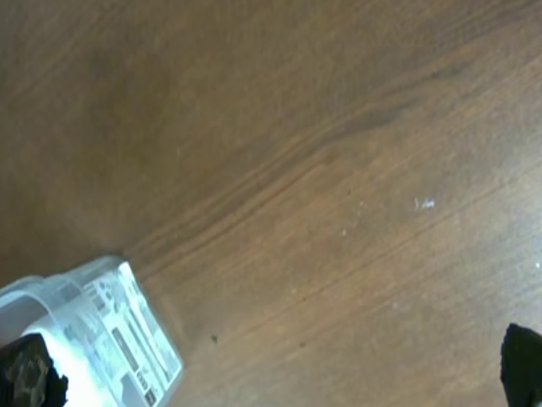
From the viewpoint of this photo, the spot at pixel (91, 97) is 12 in away.
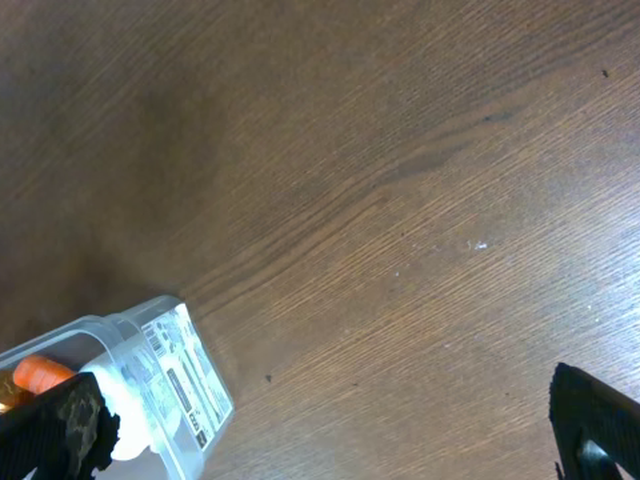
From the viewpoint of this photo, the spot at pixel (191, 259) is 13 in away.
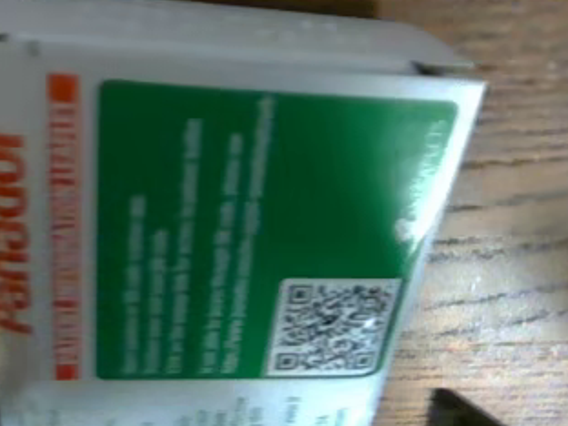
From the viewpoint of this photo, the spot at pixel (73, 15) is 2 in away.
